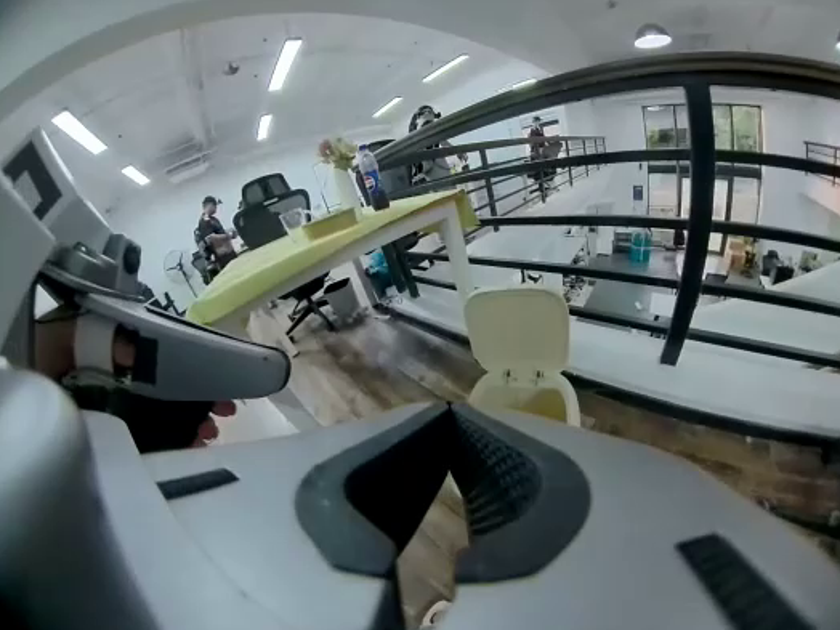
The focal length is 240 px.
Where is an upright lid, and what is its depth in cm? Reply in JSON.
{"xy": [516, 334], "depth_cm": 43.2}
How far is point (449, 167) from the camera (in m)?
2.466
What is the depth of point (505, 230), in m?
2.565
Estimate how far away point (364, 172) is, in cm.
76.1
